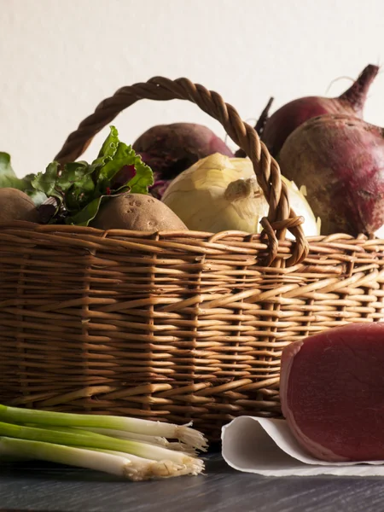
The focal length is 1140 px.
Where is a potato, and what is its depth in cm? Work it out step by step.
Location: (136, 214)
Edge pixels: (98, 212), (186, 226)
Span in pixels = sqrt((186 - 98)**2 + (226 - 212)**2) = 89 px
Real span ~ 5.7 cm
Distance from the camera = focal length * real span / span in pixels = 1140 * 5.7 / 89 = 73.0 cm
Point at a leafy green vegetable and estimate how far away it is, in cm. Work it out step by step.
Location: (94, 181)
Edge pixels: (47, 196), (142, 161)
Span in pixels = sqrt((142 - 47)**2 + (196 - 161)**2) = 101 px
Real span ~ 6.8 cm
Distance from the camera = focal length * real span / span in pixels = 1140 * 6.8 / 101 = 76.8 cm
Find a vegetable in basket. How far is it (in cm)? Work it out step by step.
Location: (227, 196)
Edge pixels: (169, 188), (311, 210)
Span in pixels = sqrt((311 - 169)**2 + (210 - 188)**2) = 144 px
Real span ~ 10.1 cm
Distance from the camera = focal length * real span / span in pixels = 1140 * 10.1 / 144 = 80.0 cm
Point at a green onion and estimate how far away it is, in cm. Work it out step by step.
Location: (145, 439)
Edge pixels: (84, 428), (194, 450)
Span in pixels = sqrt((194 - 84)**2 + (450 - 428)**2) = 112 px
Real span ~ 6.8 cm
Distance from the camera = focal length * real span / span in pixels = 1140 * 6.8 / 112 = 69.2 cm
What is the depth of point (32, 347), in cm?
71.7
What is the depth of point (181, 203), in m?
0.807
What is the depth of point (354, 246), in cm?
76.4
